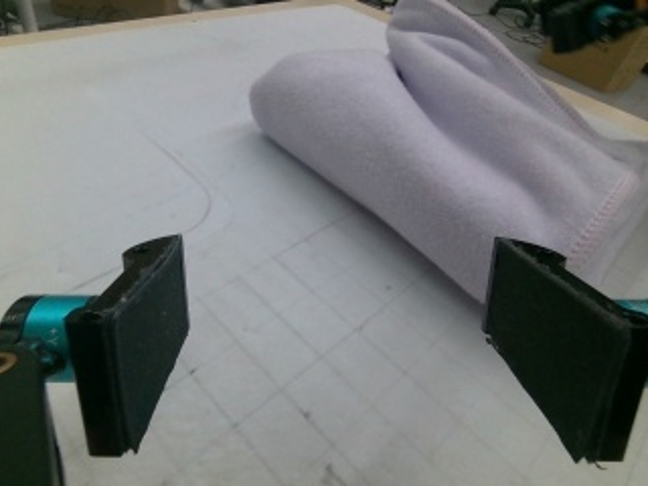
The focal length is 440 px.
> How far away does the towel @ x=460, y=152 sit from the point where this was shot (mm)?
Around 208 millimeters.
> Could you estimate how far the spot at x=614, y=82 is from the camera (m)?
Around 2.340 meters.
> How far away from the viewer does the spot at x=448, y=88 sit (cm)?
Around 22.6 centimeters.
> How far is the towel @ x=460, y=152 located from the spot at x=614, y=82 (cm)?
Around 267.8 centimeters.
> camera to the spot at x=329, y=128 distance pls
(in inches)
Around 8.6 inches.
